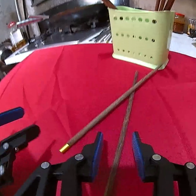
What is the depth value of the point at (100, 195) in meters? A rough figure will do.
0.09 m
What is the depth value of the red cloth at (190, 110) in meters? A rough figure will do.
0.14 m
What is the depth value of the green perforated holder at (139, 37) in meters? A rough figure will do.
0.21 m
